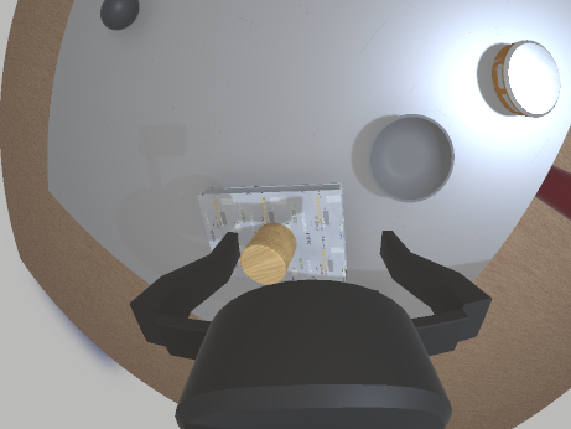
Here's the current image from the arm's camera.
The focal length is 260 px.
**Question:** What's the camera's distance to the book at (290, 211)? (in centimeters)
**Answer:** Approximately 29.4 cm.

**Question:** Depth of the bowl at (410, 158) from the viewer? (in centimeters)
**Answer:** Approximately 25.5 cm.

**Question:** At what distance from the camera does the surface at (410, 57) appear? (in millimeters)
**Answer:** Approximately 215 mm.

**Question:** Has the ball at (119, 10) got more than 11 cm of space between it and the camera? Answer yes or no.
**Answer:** Yes.

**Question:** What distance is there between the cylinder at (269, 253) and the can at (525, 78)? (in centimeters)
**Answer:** Approximately 31.9 cm.

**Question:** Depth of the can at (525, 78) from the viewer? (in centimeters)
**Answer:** Approximately 15.7 cm.

